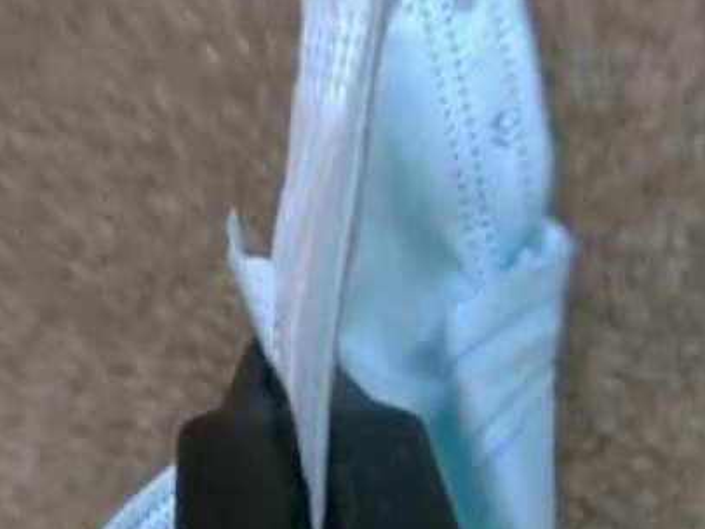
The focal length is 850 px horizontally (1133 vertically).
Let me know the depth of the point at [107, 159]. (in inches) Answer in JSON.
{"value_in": 5.0}
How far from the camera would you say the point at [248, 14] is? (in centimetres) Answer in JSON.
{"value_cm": 12.9}
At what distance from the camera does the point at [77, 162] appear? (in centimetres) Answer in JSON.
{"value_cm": 12.6}
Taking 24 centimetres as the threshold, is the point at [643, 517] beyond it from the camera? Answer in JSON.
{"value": false}
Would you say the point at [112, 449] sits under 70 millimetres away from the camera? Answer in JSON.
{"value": false}
